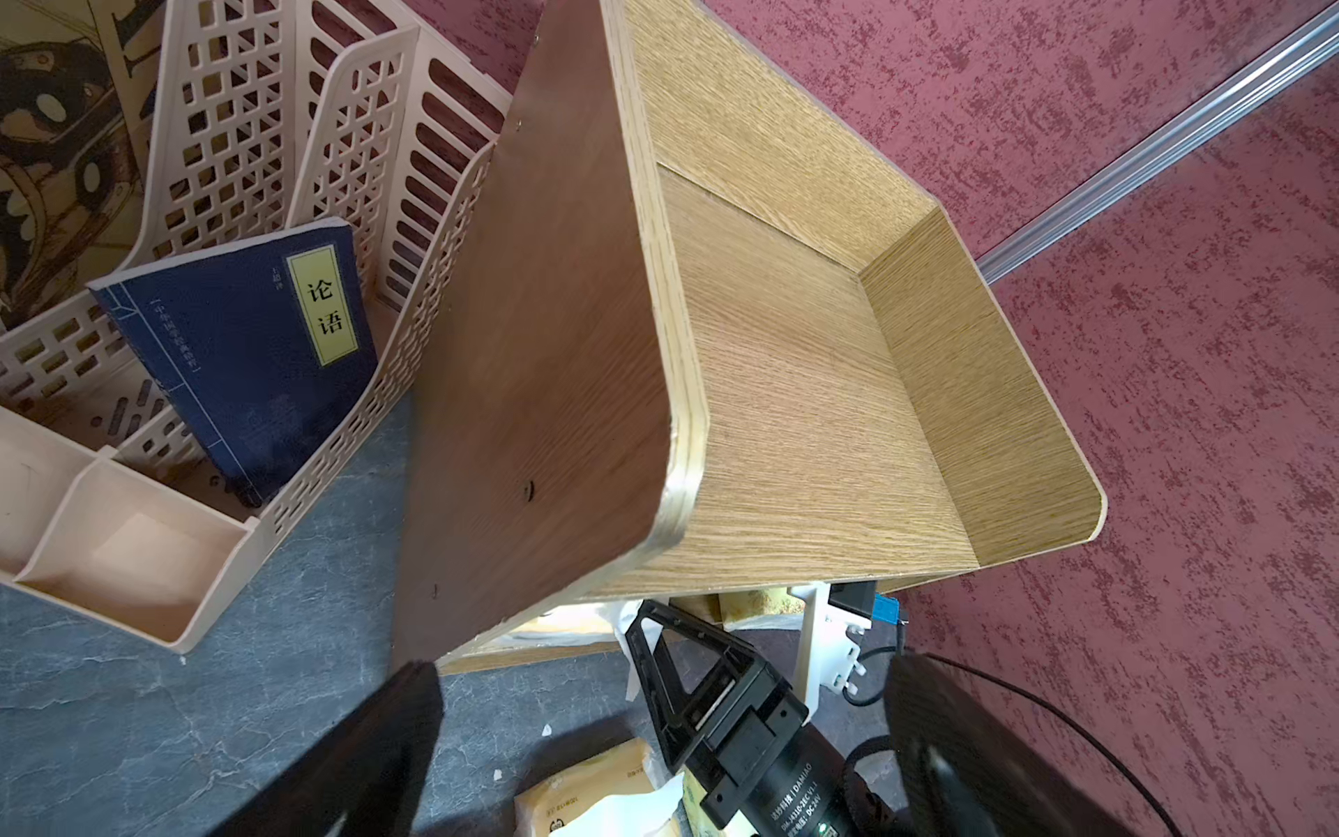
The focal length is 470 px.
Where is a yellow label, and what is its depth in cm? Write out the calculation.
Location: (314, 268)
Opposite edges: (309, 251), (338, 359)
Apparent size = sqrt((338 - 309)^2 + (359 - 251)^2) = 112 px
Physical size ≈ 8.4 cm
Depth = focal length * physical size / apparent size = 470 * 8.4 / 112 = 35.2 cm
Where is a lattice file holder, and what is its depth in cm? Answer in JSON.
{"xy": [127, 538], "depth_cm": 31.8}
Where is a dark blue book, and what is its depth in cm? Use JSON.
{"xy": [239, 321], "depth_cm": 30.3}
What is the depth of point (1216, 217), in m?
0.584
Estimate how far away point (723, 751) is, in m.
0.221
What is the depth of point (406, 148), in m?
0.369
